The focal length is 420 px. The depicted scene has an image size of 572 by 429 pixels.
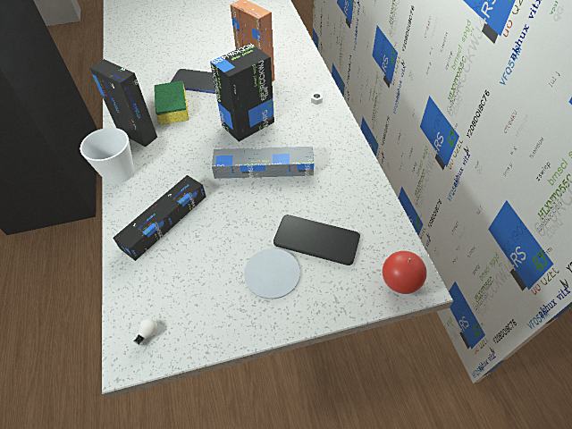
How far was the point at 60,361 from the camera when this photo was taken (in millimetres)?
1372

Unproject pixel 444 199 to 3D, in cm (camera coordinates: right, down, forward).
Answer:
(46.3, -4.3, 123.1)

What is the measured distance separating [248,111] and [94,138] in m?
0.309

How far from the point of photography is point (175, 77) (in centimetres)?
104.5

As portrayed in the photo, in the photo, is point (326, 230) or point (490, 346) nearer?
point (326, 230)

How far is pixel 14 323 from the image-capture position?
57.22 inches

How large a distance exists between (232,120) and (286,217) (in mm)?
249

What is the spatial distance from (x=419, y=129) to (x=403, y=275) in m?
0.765

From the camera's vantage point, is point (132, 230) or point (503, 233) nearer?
point (132, 230)

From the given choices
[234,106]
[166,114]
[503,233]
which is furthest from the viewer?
[503,233]

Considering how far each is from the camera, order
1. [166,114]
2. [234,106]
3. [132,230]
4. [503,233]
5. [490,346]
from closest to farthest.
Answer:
[132,230], [234,106], [166,114], [503,233], [490,346]

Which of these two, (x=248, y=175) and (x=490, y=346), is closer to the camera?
(x=248, y=175)

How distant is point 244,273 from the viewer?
71.7 cm

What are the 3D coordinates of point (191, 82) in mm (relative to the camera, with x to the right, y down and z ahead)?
(-230, -322, 1030)

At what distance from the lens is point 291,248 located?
74.0 cm

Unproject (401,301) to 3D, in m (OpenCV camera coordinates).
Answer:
(0.187, 0.141, 0.684)

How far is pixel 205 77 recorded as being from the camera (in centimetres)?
104.2

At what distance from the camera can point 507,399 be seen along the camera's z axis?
1274 millimetres

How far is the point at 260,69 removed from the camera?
0.820 m

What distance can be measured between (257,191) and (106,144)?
320 mm

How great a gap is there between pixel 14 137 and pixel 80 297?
0.581 m

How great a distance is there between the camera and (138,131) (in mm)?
878

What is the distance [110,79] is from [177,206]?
275 millimetres
